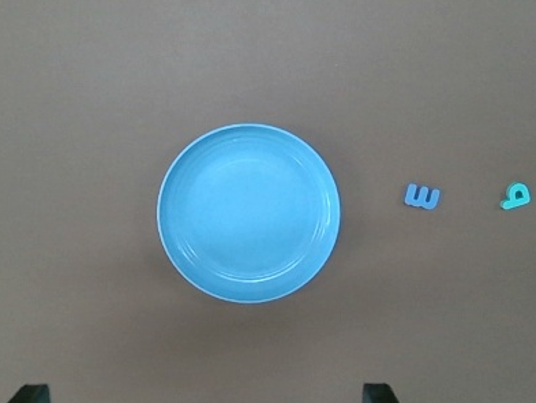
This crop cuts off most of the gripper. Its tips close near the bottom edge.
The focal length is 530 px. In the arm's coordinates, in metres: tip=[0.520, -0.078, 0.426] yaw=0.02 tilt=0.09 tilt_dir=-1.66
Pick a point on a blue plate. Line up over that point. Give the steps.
Blue plate: at (247, 197)
Spot straight below the gripper: (235, 183)
Error right in the image: about 0.013 m
Error up in the image: about -0.015 m
Image right, in the arm's axes = (cos(yaw), sin(yaw)) = (cos(0.02), sin(0.02)) = (1.000, 0.020)
Image up, in the arm's axes = (-sin(yaw), cos(yaw)) = (-0.020, 1.000)
Move = error right * image right + error up * image up = 0.013 * (1.000, 0.020) + (-0.015) * (-0.020, 1.000) = (0.013, -0.015) m
New position = tip + move = (0.520, -0.078) + (0.013, -0.015) = (0.533, -0.093) m
Length of the move = sqrt(0.013^2 + (-0.015)^2) = 0.01985 m
Lined up to begin with (within 0.02 m)? 0.01985 < 0.02, so yes
